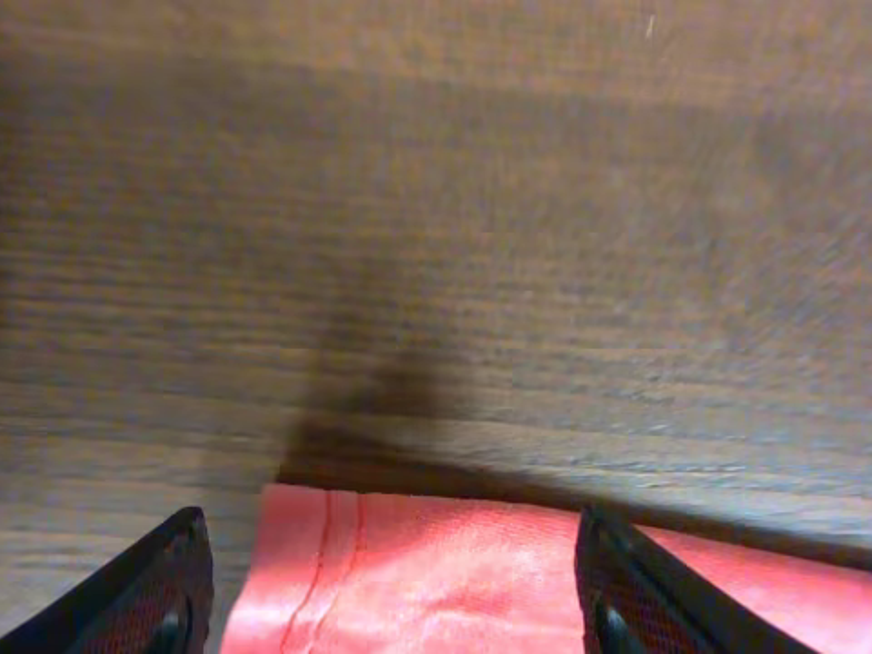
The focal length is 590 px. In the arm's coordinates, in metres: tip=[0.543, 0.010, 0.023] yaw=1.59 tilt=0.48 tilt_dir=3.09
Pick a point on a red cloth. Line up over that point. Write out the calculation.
Red cloth: pixel (393, 573)
Where the gripper would land: (388, 500)
Offset right in the image ≈ 0.002 m
Offset up in the image ≈ -0.014 m
Image right, in the arm's axes = (cos(yaw), sin(yaw)) = (cos(1.59), sin(1.59)) = (-0.019, 1.000)
Image up, in the arm's axes = (-sin(yaw), cos(yaw)) = (-1.000, -0.019)
Move = offset right × image right + offset up × image up = 0.002 × (-0.019, 1.000) + (-0.014) × (-1.000, -0.019) = (0.014, 0.002) m
Goal = tip + move = (0.543, 0.010) + (0.014, 0.002) = (0.557, 0.012) m
Length of the move = √(0.014² + 0.002²) = 0.014 m
Already lined up (within 0.02 m)? 0.014 < 0.02, so yes
